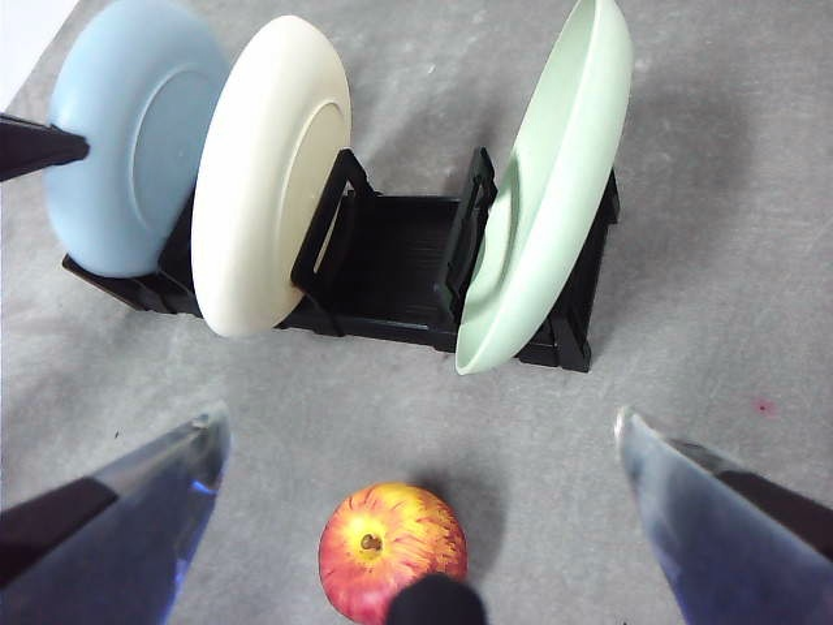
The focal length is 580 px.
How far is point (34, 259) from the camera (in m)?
0.612
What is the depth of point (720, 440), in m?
0.307
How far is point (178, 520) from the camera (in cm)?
10.7
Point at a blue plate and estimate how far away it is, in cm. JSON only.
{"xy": [146, 70], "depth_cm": 36.6}
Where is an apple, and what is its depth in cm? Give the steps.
Location: (392, 534)
Edges: (323, 584), (452, 512)
Apparent size = √((452 − 323)² + (584 − 512)²) = 148 px
Real size ≈ 7.2 cm
Depth = focal length × real size / apparent size = 580 × 7.2 / 148 = 28.2 cm
